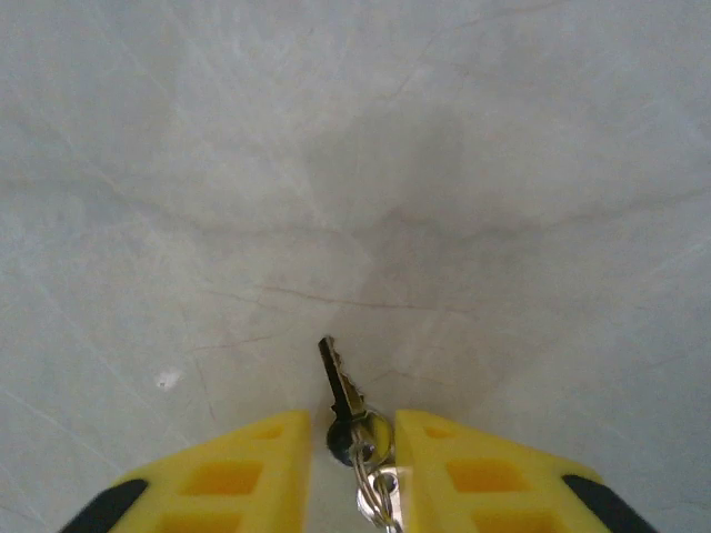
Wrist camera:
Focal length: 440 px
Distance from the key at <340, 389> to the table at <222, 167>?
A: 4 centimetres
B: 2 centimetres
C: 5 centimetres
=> C
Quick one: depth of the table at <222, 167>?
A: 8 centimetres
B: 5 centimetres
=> A
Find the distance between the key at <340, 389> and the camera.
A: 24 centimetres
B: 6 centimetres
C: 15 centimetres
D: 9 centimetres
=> D
